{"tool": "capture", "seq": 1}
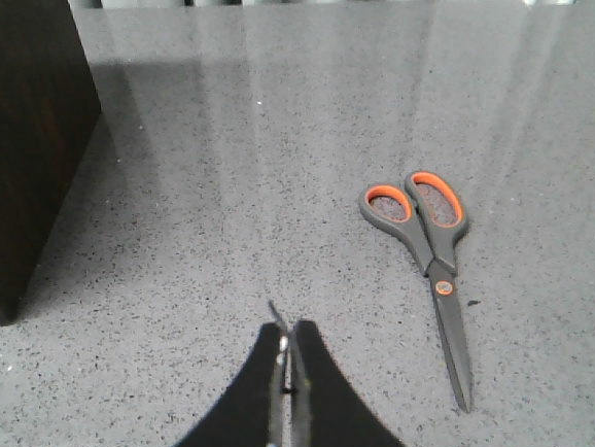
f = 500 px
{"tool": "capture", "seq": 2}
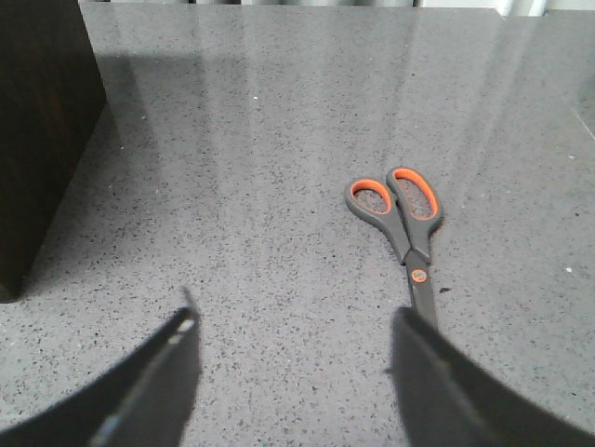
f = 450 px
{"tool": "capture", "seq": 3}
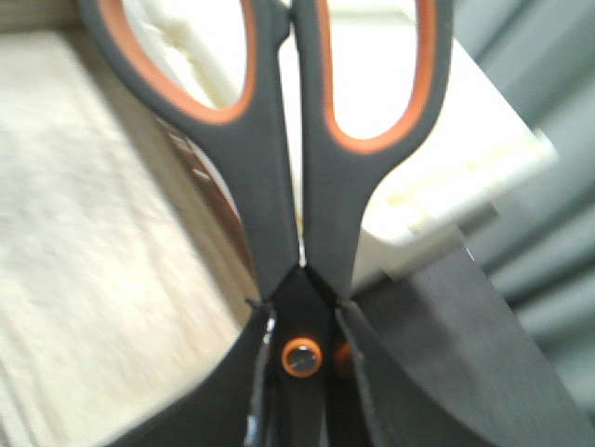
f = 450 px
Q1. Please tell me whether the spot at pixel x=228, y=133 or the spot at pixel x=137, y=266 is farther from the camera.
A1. The spot at pixel x=137, y=266.

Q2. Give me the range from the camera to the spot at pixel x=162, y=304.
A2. ~312 millimeters.

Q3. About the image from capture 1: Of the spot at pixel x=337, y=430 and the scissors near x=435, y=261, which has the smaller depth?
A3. The spot at pixel x=337, y=430.

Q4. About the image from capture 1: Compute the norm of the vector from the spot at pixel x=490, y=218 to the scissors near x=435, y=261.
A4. ~72 millimeters.

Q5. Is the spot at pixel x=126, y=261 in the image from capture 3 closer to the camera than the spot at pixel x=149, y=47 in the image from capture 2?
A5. Yes.

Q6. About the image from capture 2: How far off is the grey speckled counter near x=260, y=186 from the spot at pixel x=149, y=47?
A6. ~292 millimeters.

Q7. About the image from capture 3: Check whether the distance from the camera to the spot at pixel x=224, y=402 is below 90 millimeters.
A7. Yes.

